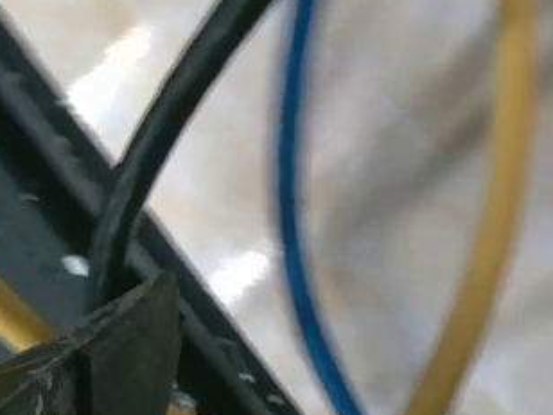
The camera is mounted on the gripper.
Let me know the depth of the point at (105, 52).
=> approx. 188 millimeters
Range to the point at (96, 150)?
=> approx. 200 millimeters
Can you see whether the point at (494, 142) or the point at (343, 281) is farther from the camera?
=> the point at (343, 281)
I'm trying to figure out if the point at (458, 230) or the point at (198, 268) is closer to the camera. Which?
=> the point at (458, 230)
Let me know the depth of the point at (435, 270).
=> approx. 161 millimeters
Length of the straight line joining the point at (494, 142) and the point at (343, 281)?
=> approx. 50 millimeters
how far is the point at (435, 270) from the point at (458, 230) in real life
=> approx. 11 millimeters
